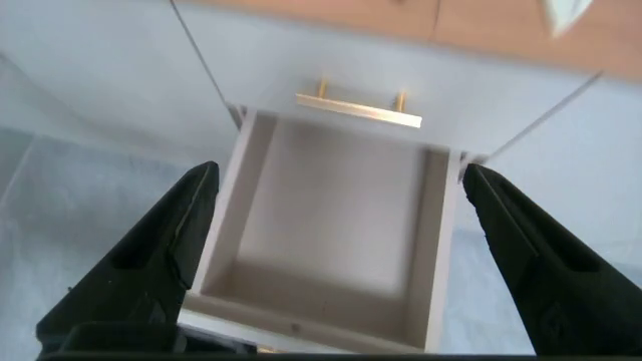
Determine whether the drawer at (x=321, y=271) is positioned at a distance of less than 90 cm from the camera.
yes
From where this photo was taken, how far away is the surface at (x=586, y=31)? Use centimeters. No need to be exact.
25 cm
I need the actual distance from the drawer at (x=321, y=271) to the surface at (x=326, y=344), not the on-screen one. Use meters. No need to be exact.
0.17 m
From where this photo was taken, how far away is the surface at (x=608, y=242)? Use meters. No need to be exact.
0.74 m
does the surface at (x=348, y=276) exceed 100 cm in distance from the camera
no
